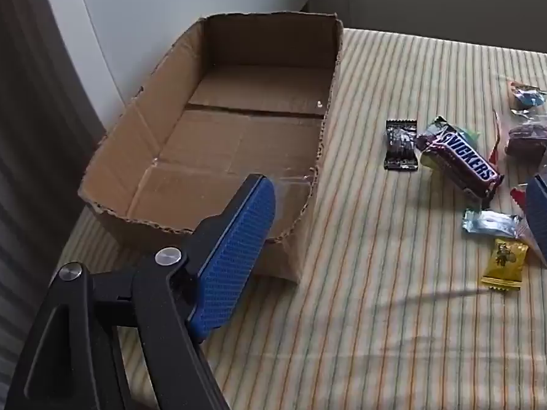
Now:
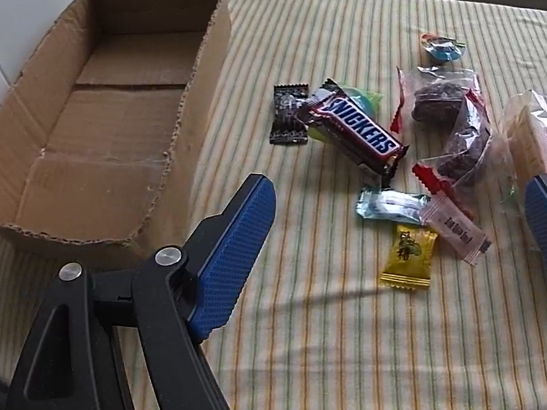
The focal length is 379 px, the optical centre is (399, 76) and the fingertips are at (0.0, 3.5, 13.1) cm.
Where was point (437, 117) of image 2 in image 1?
[526, 152]
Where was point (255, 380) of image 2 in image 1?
[369, 365]
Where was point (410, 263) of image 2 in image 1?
[507, 268]
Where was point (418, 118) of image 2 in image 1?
[510, 153]
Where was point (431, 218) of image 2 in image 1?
[523, 233]
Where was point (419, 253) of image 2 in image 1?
[514, 261]
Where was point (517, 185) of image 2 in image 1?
out of view
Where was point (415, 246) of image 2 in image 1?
[510, 255]
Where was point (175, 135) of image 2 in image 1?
[318, 158]
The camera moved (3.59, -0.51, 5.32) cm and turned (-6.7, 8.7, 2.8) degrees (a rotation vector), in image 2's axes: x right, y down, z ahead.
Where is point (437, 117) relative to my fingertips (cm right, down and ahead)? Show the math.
Match in image 1: (526, 152)
Lens distortion: too large to triangulate
Estimated depth ≈ 27.7 cm
Right of the camera = (x - centre x) × depth / focal length = (437 - 399) × 27.7 / 379 = 2.8 cm
Down from the camera = (y - centre y) × depth / focal length = (117 - 76) × 27.7 / 379 = 3.0 cm
From the fingertips = (right, down, depth) - fingertips = (2.8, 3.0, 27.7) - (0.0, 3.5, 13.1) = (2.8, -0.5, 14.6) cm
Between the fingers? no
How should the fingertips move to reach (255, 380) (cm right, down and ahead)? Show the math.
Match in image 1: (369, 365)
Lens distortion: too large to triangulate
Estimated depth ≈ 13.6 cm
Right of the camera ≈ -7.4 cm
Down from the camera ≈ 15.6 cm
From the fingertips = (right, down, depth) - fingertips = (-7.4, 15.6, 13.6) - (0.0, 3.5, 13.1) = (-7.4, 12.1, 0.5) cm
Between the fingers? no
